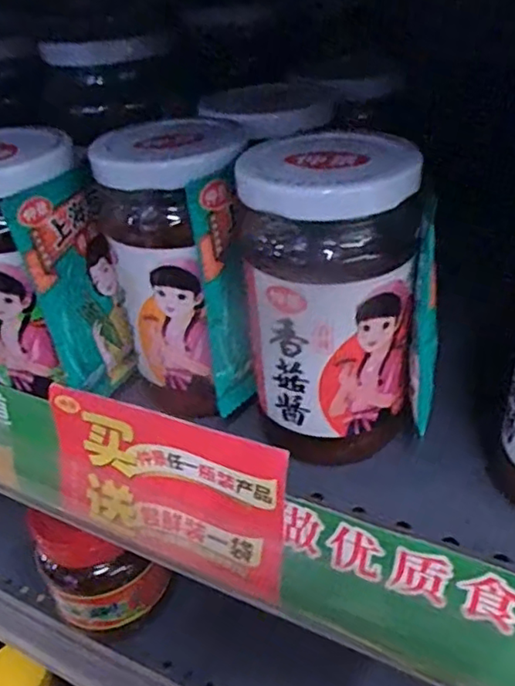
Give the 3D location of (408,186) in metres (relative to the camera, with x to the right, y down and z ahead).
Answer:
(0.046, -0.047, 0.190)

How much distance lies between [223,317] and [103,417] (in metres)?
0.065

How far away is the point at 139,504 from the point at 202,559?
35 millimetres

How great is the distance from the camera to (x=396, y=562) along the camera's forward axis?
20.2 centimetres

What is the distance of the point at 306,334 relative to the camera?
207mm

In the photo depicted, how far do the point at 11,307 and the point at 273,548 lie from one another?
0.139 m

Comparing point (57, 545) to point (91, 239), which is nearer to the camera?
point (91, 239)

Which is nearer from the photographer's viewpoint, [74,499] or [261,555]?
[261,555]

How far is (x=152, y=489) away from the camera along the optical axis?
24.9 cm

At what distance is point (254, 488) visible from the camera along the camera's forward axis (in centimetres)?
22.0

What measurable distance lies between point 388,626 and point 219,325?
0.125m

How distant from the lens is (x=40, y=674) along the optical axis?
63.8 centimetres

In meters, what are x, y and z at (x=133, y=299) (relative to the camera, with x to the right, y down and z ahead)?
(-0.050, -0.017, 0.248)

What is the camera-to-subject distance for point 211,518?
23.6cm

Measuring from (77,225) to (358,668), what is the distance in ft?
1.029

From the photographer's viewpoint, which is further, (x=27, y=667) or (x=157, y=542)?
(x=27, y=667)

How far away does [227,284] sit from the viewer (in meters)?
0.228

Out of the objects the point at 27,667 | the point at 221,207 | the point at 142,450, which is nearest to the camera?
the point at 221,207

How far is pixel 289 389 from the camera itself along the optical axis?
0.225m

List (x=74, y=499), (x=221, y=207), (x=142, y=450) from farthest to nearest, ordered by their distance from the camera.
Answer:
1. (x=74, y=499)
2. (x=142, y=450)
3. (x=221, y=207)

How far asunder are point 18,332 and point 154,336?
0.056m

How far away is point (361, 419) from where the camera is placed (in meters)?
0.228

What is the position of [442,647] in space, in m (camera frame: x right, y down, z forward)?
(0.062, 0.102, 0.201)
